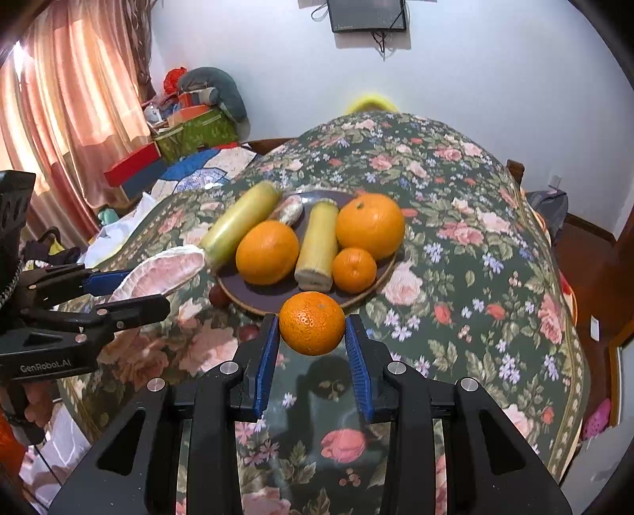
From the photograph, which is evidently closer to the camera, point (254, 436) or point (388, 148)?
point (254, 436)

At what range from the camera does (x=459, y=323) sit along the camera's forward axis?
7.04 inches

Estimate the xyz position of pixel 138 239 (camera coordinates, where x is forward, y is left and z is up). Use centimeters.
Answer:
(37.8, 32.3, 4.4)

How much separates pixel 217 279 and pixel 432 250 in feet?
0.730

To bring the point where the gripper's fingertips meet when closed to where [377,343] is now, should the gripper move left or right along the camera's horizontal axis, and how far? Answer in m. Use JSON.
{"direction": "right", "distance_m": 0.027}

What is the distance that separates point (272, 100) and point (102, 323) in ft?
5.480

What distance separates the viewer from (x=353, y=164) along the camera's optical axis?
0.421 meters

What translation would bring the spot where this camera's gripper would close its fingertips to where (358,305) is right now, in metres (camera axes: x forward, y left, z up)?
(0.075, -0.040, 0.000)

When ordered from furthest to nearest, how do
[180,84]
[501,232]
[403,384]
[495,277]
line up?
[180,84], [501,232], [495,277], [403,384]

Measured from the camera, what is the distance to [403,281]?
215mm

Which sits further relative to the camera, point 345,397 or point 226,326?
point 226,326

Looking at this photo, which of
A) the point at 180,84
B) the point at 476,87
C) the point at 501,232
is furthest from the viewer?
the point at 180,84

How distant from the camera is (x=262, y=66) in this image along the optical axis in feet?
3.833

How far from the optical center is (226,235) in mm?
229

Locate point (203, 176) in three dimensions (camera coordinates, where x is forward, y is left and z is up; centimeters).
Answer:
(88.3, 42.9, 34.7)

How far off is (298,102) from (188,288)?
1.480 metres

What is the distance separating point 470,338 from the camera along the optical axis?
168 millimetres

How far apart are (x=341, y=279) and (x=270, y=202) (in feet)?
0.388

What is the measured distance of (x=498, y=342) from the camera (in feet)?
0.544

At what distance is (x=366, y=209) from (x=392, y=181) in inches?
7.58

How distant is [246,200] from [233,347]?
147 millimetres

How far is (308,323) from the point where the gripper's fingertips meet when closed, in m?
0.024

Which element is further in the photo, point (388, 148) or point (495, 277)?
point (388, 148)

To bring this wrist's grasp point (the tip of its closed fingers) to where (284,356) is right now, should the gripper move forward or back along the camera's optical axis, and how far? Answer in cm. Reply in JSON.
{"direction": "forward", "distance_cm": 5.2}

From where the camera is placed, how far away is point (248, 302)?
0.701 ft

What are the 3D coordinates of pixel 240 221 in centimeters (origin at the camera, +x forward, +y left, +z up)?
(23.7, 6.9, 4.2)

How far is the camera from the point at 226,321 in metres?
0.213
